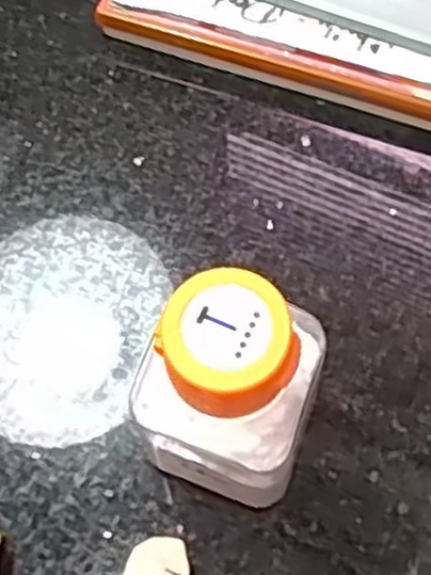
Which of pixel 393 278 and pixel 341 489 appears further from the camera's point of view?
pixel 393 278

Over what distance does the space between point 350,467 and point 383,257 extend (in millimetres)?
67

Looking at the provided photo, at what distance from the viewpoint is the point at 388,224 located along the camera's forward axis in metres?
0.270

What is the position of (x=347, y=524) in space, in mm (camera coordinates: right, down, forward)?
(36, 62, 233)

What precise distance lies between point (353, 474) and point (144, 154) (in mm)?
126

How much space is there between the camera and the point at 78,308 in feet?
0.855

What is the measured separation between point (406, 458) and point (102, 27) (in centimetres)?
18.8

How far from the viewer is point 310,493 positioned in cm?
23.6

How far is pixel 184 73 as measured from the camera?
29.9 cm

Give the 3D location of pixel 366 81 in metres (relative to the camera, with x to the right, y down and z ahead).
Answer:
(0.053, -0.072, 0.278)

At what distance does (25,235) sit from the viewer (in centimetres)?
27.2

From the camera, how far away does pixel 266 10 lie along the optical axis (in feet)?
0.933

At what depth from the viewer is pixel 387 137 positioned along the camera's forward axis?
11.22 inches

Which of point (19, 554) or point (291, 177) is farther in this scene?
point (291, 177)

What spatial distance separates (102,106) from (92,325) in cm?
8.5

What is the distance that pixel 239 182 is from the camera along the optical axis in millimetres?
278

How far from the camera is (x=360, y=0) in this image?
279 mm

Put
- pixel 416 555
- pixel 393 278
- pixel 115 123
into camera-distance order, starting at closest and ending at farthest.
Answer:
1. pixel 416 555
2. pixel 393 278
3. pixel 115 123

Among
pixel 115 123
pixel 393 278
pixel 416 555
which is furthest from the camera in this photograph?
pixel 115 123

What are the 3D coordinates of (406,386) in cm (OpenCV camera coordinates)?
(5.6, 2.8, 24.8)

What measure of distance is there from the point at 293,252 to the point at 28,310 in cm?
8.7

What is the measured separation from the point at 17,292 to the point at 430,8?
172 millimetres

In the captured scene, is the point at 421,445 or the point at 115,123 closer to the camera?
the point at 421,445
